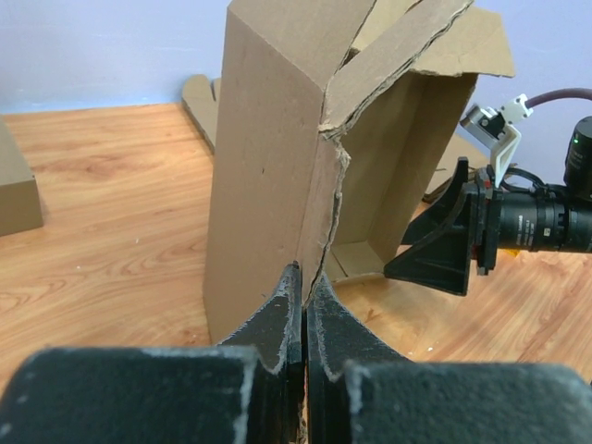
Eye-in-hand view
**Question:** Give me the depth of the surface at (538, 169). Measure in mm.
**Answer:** 771mm

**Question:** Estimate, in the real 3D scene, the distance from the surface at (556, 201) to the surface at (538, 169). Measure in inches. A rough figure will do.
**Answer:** 20in

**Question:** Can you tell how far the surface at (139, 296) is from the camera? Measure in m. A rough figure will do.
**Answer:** 0.38m

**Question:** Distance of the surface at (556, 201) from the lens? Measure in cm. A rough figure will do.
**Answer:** 34cm

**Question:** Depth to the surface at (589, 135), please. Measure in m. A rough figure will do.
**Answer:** 0.30m

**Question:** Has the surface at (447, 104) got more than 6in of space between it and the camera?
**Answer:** yes

